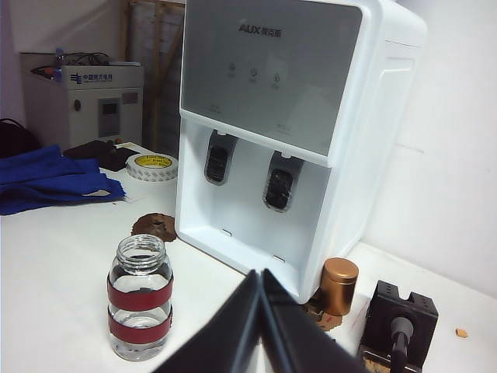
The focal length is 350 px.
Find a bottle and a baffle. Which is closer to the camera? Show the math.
Bottle: pixel (139, 299), depth ≈ 33.9 cm
Baffle: pixel (279, 180), depth ≈ 44.6 cm
Comparison: 33.9 < 44.6
Closer: bottle
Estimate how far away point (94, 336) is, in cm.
38.5
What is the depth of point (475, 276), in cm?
58.3
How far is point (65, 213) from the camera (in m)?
0.598
